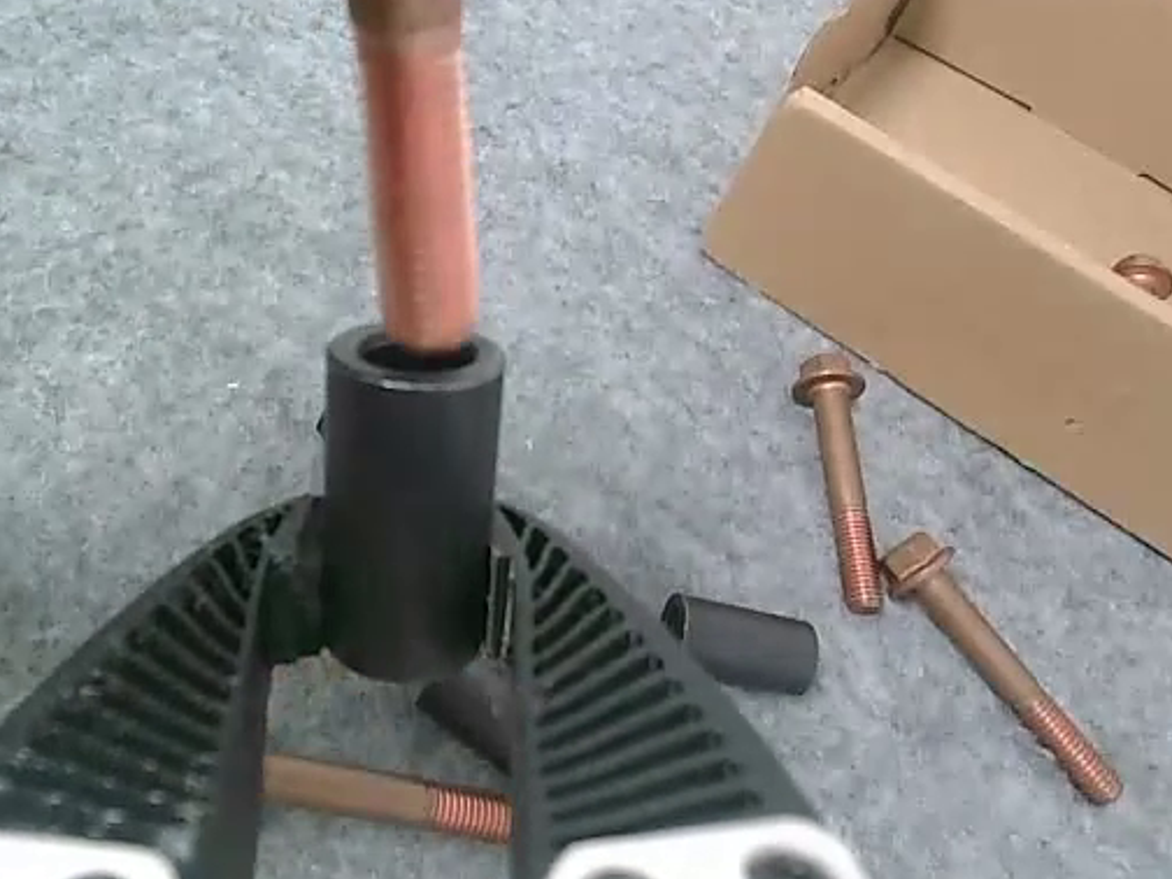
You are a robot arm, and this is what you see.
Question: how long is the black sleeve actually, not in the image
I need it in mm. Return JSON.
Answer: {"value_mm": 39}

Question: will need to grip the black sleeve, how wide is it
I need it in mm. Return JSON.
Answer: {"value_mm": 20}

